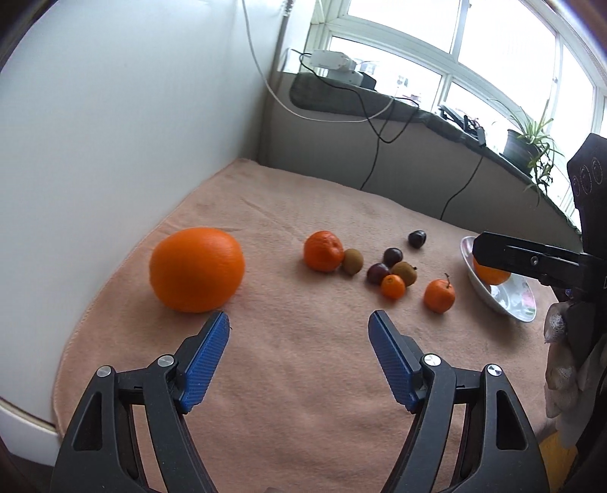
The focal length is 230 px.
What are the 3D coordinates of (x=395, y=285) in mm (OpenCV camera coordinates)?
(95, 33, 215)

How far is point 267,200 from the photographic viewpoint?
31.6 centimetres

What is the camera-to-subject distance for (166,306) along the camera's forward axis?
16.3 centimetres

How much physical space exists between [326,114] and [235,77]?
24.8 centimetres

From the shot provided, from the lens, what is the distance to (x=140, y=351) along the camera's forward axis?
0.423 ft

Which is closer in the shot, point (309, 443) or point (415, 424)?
point (415, 424)

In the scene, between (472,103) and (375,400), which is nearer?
(375,400)

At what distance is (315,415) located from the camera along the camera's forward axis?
12.7 cm

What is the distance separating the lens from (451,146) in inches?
17.03

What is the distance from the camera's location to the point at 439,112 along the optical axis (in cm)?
68.8

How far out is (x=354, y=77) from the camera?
1.351ft

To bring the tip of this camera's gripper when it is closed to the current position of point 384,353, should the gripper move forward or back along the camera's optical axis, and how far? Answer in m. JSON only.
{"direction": "back", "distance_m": 0.043}

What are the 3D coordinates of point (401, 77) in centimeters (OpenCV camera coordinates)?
(56.2, -95.9, 92.2)

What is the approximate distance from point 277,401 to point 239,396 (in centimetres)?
2.5

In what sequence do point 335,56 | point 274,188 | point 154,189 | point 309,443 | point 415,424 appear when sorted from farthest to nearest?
point 335,56
point 274,188
point 154,189
point 309,443
point 415,424

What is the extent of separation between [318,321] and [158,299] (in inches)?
5.32

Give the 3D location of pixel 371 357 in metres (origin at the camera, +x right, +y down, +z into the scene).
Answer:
(0.059, 0.085, 0.169)

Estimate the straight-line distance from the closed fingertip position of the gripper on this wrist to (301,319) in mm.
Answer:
59

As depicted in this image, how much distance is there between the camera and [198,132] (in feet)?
0.81

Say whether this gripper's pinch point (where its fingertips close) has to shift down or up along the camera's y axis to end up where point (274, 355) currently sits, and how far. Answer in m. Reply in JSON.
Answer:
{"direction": "down", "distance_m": 0.040}

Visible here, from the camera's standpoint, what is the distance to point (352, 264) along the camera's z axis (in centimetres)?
23.8

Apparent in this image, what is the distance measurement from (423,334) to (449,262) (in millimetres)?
165

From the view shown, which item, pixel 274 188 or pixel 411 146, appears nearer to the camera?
pixel 274 188

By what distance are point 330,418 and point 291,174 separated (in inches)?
14.82

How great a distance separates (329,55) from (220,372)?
2.038 ft

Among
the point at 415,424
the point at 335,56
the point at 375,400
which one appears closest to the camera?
the point at 415,424

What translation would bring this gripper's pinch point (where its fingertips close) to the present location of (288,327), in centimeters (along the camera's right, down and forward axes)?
(-0.8, 2.5, 4.9)
